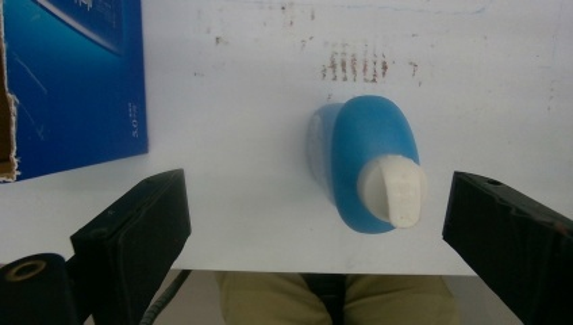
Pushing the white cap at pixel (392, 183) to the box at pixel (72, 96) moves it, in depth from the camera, farther
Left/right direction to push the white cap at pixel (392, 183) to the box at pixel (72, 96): left.
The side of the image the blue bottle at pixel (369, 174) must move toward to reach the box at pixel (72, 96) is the left.
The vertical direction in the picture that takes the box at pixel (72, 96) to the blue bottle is down.
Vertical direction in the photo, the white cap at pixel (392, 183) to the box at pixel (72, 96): up.
